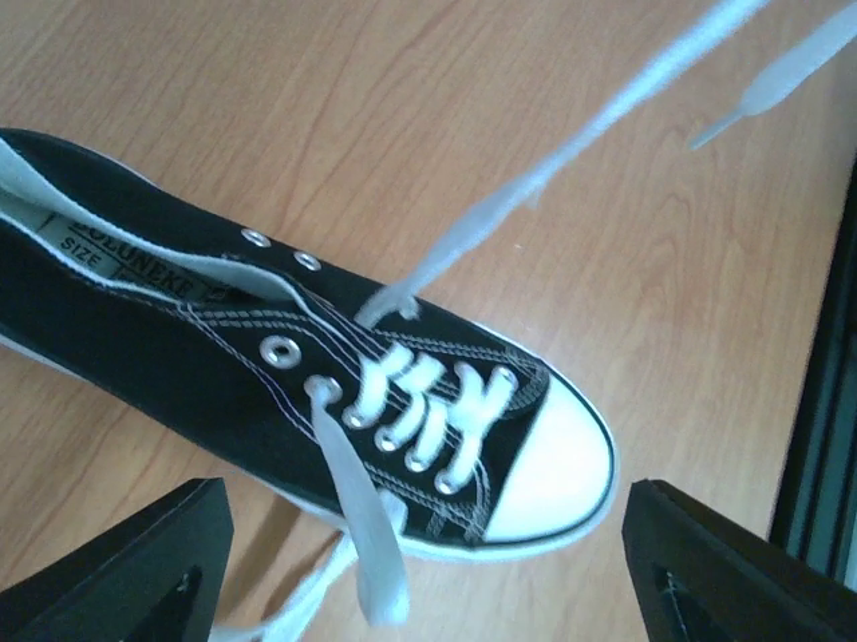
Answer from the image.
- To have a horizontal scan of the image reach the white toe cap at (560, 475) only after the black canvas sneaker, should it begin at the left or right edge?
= left
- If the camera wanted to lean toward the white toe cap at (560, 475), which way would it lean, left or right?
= right
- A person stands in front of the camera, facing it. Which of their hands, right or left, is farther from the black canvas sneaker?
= left
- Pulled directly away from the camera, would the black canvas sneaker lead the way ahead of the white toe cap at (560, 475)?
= no
